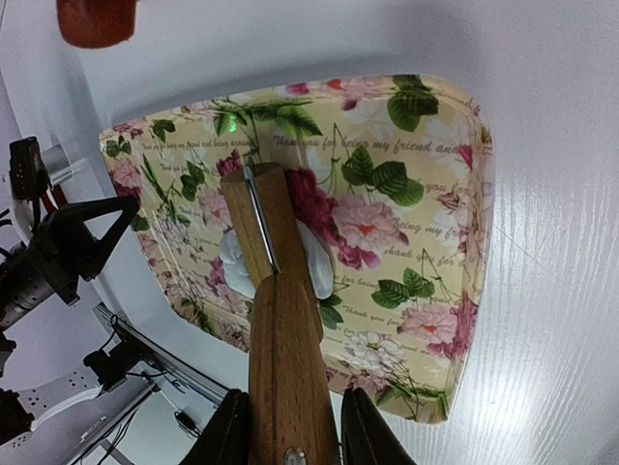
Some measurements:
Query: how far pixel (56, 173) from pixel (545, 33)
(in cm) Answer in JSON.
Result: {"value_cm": 52.6}
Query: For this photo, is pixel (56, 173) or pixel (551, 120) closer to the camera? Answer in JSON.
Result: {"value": "pixel (551, 120)"}
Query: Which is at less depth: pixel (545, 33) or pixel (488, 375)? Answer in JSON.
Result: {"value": "pixel (545, 33)"}
